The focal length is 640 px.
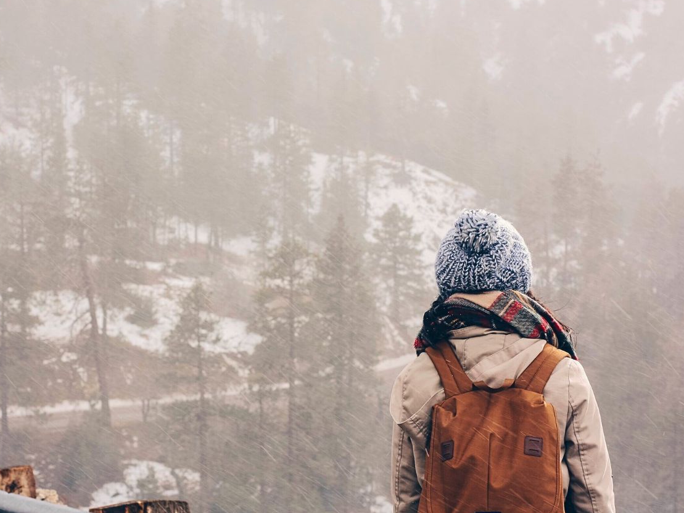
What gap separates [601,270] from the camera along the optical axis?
4555 cm

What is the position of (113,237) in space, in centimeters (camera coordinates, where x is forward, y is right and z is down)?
(4025, -1439, -119)

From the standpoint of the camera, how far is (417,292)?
44.9 metres

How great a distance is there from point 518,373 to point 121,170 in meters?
47.0

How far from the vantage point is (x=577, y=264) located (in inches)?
1781

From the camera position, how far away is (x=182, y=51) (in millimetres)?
62765

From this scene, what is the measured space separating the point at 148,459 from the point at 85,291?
11.4 m

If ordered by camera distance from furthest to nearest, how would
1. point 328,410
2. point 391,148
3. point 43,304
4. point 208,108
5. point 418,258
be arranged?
1. point 391,148
2. point 208,108
3. point 418,258
4. point 43,304
5. point 328,410

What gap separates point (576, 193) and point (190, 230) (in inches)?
1158

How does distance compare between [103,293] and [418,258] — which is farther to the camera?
[418,258]

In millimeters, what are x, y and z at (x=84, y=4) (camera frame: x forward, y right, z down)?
(72005, -29150, -28560)

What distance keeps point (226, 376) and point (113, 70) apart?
34952 mm

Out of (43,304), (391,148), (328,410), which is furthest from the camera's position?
(391,148)

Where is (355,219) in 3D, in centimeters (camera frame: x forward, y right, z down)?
(5393, 113, -313)

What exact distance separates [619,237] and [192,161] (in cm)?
3541

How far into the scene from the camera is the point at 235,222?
52488mm

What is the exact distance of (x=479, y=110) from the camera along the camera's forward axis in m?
72.4

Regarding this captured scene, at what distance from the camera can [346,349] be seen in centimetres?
3253

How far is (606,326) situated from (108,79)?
45.5 metres

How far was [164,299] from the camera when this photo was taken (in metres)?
43.2

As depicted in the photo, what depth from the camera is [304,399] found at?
32.3 meters

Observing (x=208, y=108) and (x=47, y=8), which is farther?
(x=47, y=8)

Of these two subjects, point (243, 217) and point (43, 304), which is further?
point (243, 217)
